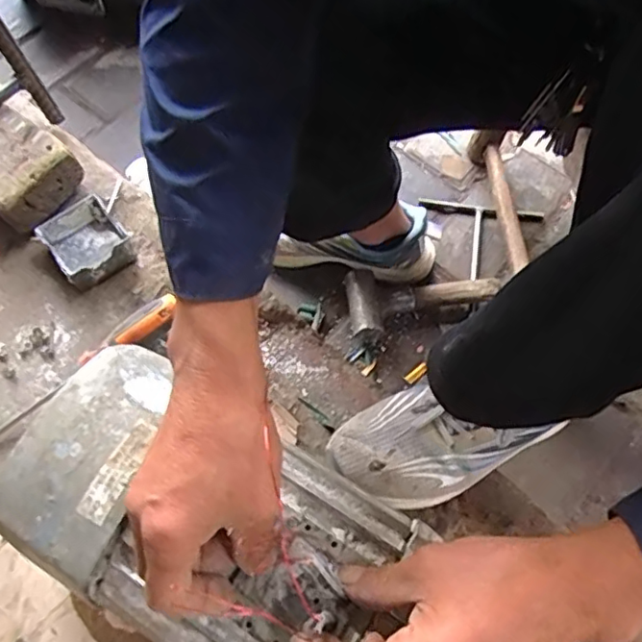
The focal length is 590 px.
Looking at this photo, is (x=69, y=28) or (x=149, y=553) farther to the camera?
(x=69, y=28)

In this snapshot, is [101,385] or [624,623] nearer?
[624,623]

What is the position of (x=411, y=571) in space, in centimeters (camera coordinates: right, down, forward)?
(4.9, 13.6, 32.3)

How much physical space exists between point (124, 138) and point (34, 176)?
16.20 inches

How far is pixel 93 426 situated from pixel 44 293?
0.293m

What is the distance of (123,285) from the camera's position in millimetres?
630

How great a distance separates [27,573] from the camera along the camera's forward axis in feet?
1.699

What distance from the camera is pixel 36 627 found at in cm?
50.5

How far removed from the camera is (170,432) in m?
0.307

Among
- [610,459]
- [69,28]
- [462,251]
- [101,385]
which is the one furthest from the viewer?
[69,28]

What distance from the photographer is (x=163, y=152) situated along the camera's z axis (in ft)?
0.951

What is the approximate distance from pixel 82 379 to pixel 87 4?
0.757 m

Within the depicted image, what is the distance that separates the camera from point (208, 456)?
294mm

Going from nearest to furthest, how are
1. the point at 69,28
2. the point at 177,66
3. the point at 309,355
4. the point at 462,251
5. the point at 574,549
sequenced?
the point at 177,66, the point at 574,549, the point at 309,355, the point at 462,251, the point at 69,28

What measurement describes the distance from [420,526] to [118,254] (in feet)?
1.331

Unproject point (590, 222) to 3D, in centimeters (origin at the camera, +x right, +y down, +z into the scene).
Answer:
(11.1, -4.1, 24.4)

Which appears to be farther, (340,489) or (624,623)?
(340,489)

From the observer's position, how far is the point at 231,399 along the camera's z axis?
0.297 metres

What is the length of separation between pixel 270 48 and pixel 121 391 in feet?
0.794

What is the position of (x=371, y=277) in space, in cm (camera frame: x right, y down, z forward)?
(6.7, -5.8, 79.1)

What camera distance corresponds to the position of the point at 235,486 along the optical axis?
30.0 centimetres

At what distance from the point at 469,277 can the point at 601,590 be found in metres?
0.565

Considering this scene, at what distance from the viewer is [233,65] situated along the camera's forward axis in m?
0.278
